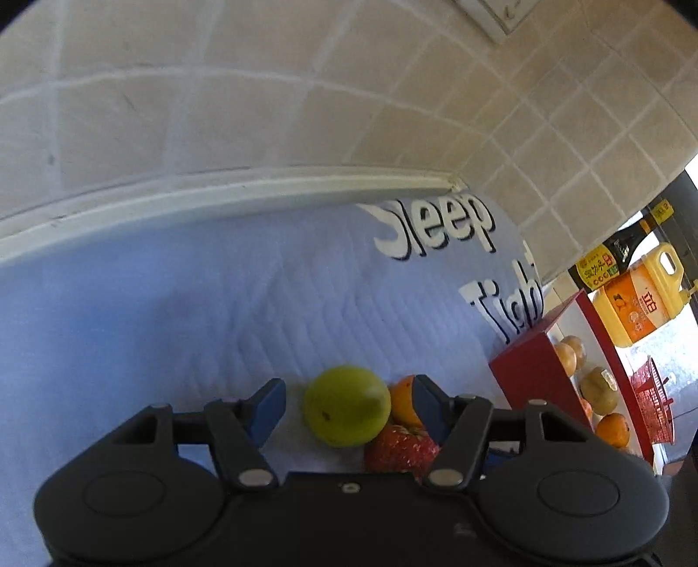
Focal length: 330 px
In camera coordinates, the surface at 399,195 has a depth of 12 in.
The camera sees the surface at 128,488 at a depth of 2 in.
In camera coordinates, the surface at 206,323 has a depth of 7 in.
